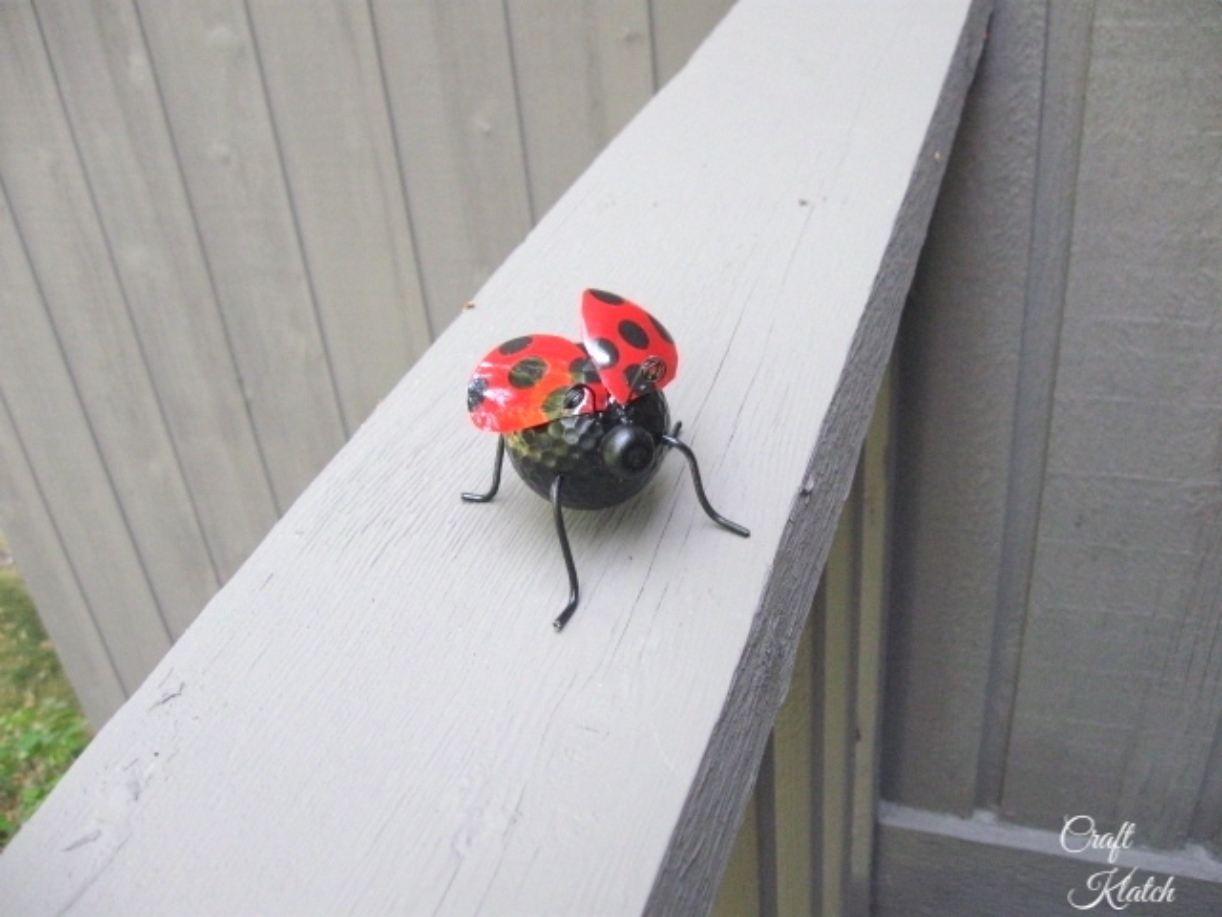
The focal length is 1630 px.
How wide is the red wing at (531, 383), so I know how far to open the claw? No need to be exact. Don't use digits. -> two centimetres
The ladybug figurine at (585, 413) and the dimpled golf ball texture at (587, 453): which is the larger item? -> the ladybug figurine
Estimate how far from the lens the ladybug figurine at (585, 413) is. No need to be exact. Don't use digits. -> forty-four centimetres
